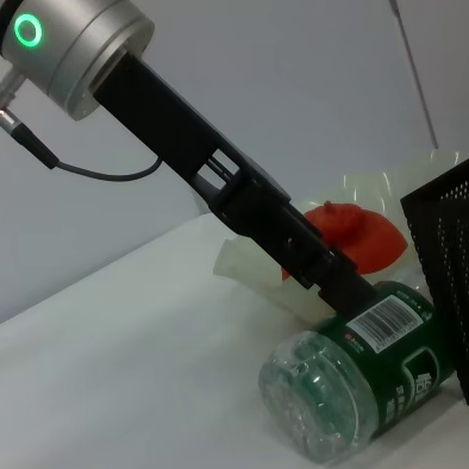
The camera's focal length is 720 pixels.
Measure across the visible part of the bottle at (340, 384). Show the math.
Actual size ≈ 9.9 cm
Endpoints: (278, 423), (438, 324)
Apparent size = √((438 − 278)² + (423 − 324)²) = 188 px
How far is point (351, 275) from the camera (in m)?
0.33
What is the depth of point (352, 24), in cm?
61.5
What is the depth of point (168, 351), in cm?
56.7
